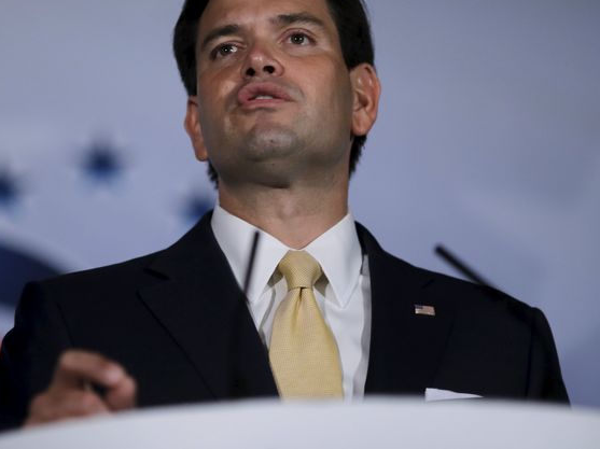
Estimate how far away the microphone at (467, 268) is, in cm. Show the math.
Edge pixels: (436, 244), (494, 289)
Physical size parallel to the image plane ≈ 6.3 cm
Size in pixels = √((494 - 436)² + (289 - 244)²) = 73 px
Focal length ≈ 5030 px
Depth = focal length · physical size / size in pixels = 5030 · 6.3 / 73 = 434.1 cm
